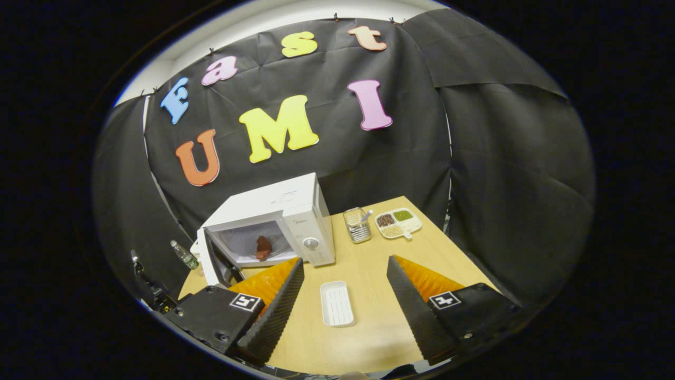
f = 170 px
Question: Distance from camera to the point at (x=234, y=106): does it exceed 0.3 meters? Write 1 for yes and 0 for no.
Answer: 1

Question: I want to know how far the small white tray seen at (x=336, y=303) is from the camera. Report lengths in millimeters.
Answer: ~354 millimeters

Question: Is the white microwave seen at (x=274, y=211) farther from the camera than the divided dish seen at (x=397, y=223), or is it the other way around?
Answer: the divided dish

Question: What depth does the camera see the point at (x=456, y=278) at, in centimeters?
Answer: ~31.3 centimeters

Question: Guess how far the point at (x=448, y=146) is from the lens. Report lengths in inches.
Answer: ~31.7 inches

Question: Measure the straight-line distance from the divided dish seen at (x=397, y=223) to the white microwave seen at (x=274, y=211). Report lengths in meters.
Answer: ~0.442 meters

